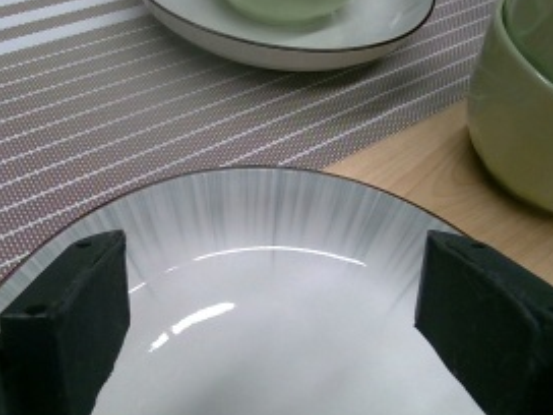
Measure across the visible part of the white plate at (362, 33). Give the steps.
True span ≈ 12.8 cm
Opposite edges: (173, 30), (413, 30)
Apparent span = 413 − 173 = 240 px
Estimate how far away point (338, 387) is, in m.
0.150
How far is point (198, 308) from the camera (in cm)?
15.8
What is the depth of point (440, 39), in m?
0.283
